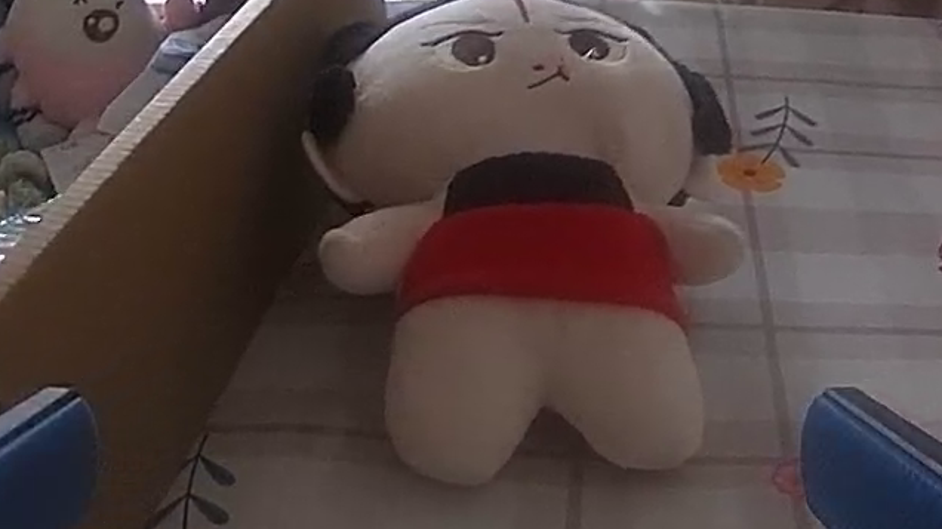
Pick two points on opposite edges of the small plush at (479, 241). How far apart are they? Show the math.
Actual size: about 13.0 cm
Edge pixels: (320, 261), (714, 213)
Size in pixels = sqrt((714 - 320)^2 + (261 - 213)^2) = 397 px
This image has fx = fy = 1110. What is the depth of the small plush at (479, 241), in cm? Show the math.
Distance from the camera = focal length * actual size / size in pixels = 1110 * 13.0 / 397 = 36.3 cm
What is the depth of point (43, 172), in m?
0.477
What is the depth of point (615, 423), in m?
0.329
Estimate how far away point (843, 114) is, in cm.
54.8
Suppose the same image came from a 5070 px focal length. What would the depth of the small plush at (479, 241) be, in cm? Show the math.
Distance from the camera = focal length * actual size / size in pixels = 5070 * 13.0 / 397 = 166.0 cm
